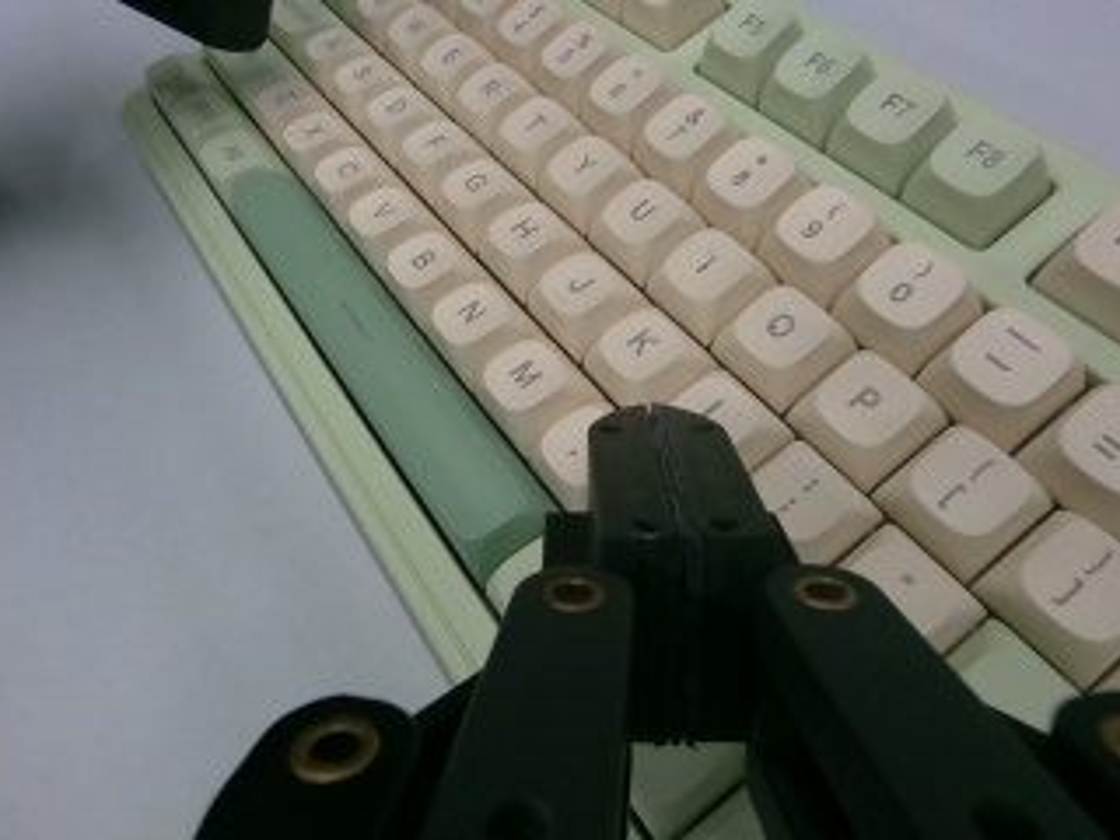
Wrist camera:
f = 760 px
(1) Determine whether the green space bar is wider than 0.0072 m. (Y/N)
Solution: Y
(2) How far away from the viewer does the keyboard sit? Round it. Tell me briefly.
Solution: 0.16 m, roughly.
